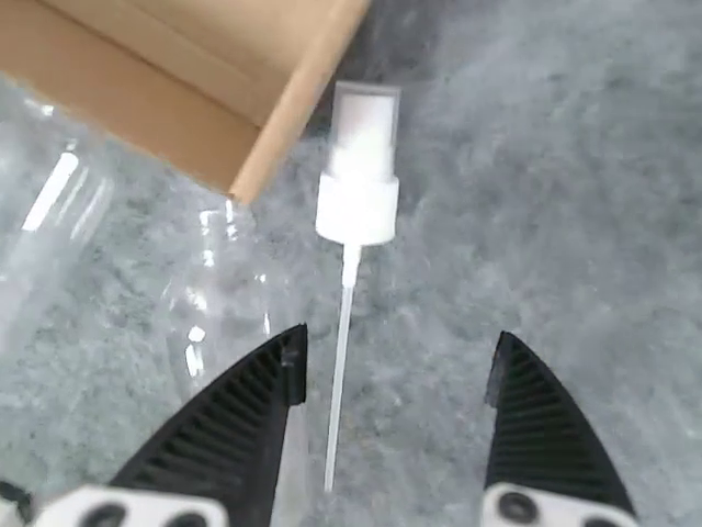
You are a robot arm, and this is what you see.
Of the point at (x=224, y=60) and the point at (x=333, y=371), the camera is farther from the point at (x=333, y=371).
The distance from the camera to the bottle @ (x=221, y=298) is 17.3 cm.
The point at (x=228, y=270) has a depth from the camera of 16.8 cm.
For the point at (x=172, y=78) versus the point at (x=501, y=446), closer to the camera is the point at (x=501, y=446).
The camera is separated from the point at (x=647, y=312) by 16.7 cm.
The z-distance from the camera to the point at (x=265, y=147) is 9.2 cm.
